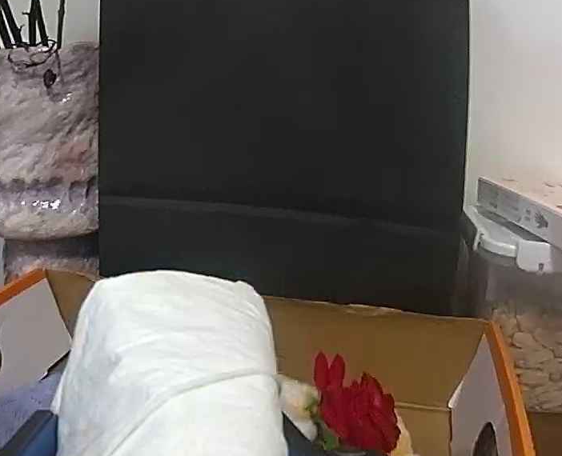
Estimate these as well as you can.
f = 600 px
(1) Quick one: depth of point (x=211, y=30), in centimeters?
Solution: 36.8
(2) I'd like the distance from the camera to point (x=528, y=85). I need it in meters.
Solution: 0.436
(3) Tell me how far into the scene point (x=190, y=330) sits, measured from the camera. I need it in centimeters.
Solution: 12.6
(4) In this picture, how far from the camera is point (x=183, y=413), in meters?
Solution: 0.103
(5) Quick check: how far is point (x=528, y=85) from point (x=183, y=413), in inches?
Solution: 16.7
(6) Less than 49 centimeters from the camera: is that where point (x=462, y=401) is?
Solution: Yes
